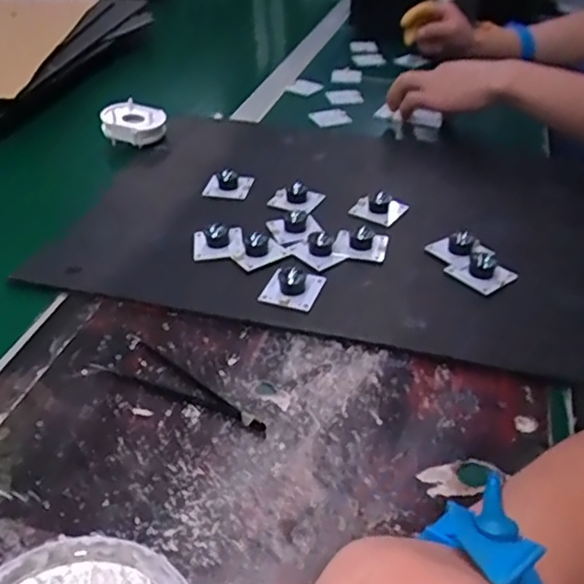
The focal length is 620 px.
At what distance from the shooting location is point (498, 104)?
0.717 metres

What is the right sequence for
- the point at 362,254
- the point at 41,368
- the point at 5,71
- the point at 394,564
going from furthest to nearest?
the point at 5,71, the point at 362,254, the point at 41,368, the point at 394,564

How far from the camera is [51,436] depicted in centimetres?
38.7

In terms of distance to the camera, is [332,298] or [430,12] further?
[430,12]

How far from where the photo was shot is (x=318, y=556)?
0.326 metres

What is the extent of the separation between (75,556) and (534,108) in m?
0.633

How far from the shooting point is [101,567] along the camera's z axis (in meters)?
0.319

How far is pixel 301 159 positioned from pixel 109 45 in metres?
0.479

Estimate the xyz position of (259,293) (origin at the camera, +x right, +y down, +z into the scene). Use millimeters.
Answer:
(-26, 2, 490)

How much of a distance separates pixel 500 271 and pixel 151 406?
0.294 meters

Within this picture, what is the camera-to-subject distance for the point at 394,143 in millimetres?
801

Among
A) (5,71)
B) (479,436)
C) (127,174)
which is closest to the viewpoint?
(479,436)

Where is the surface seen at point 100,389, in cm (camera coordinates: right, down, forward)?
(-13.0, 6.6, 41.8)

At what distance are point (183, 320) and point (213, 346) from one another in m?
0.039

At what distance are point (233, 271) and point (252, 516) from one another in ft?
0.738

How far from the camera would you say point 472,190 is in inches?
29.87

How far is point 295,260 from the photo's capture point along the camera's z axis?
52.8cm

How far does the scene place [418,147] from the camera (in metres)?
0.765

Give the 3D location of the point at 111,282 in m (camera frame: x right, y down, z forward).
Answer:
(-0.146, -0.008, 0.499)

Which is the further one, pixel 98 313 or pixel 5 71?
pixel 5 71

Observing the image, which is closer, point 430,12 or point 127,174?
point 127,174

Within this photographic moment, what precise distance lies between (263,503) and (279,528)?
19mm

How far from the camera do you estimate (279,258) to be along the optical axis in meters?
0.529
